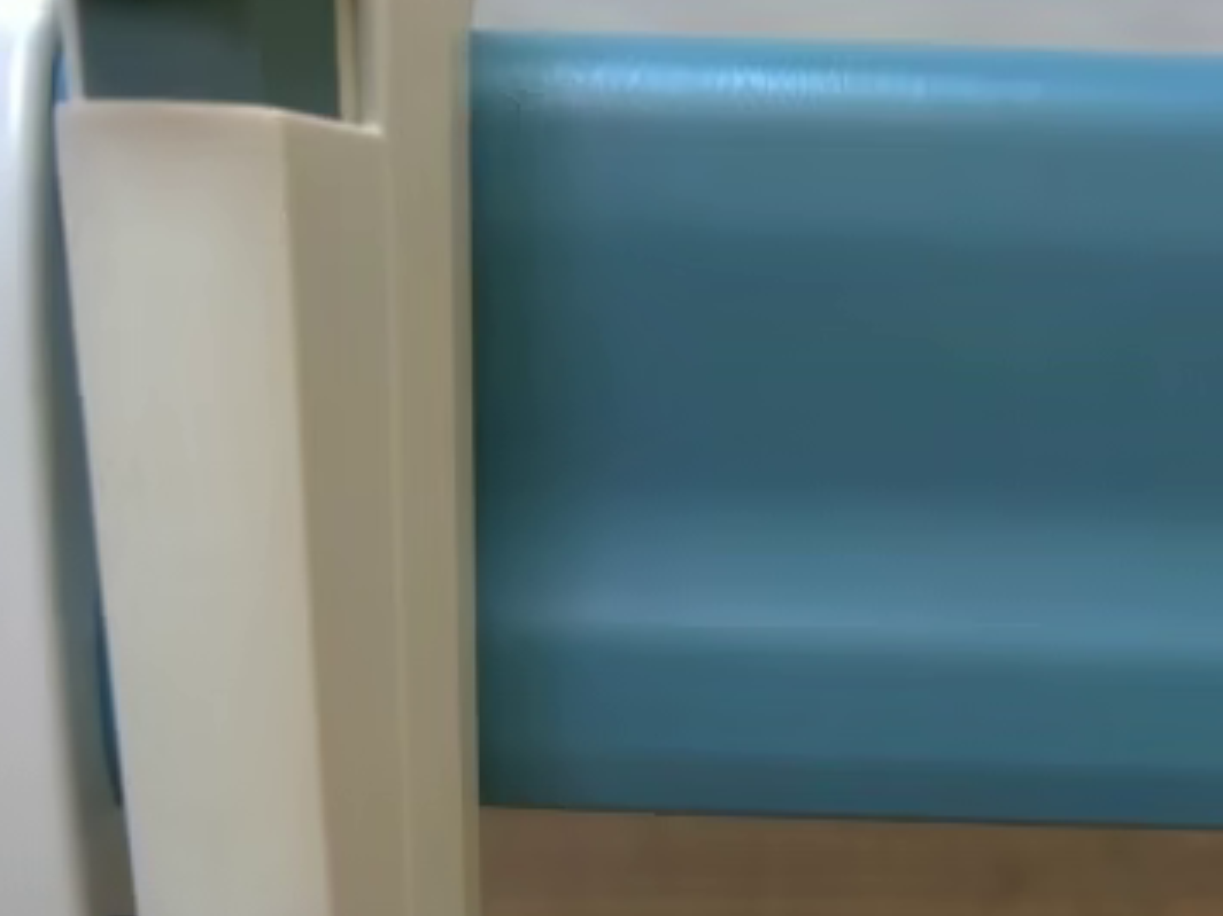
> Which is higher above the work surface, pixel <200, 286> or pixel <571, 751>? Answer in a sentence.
The one that's higher is pixel <200, 286>.
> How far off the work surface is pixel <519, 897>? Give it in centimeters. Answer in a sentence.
Relative to the work surface, the height of pixel <519, 897> is 0.0 cm.
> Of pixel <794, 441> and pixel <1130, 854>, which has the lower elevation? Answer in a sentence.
The one that's lower is pixel <1130, 854>.
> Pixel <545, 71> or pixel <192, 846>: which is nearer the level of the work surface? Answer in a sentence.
Of pixel <545, 71> and pixel <192, 846>, pixel <192, 846> is lower.
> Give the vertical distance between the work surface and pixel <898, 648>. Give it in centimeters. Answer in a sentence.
Measured up from the work surface, pixel <898, 648> is at 22.7 cm.
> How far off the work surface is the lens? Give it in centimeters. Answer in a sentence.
The camera is 28.6 cm above the work surface.
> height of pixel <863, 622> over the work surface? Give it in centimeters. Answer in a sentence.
Relative to the work surface, the height of pixel <863, 622> is 22.9 cm.
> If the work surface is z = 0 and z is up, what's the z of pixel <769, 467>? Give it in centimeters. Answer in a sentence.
Pixel <769, 467> is 24.4 cm above the work surface.
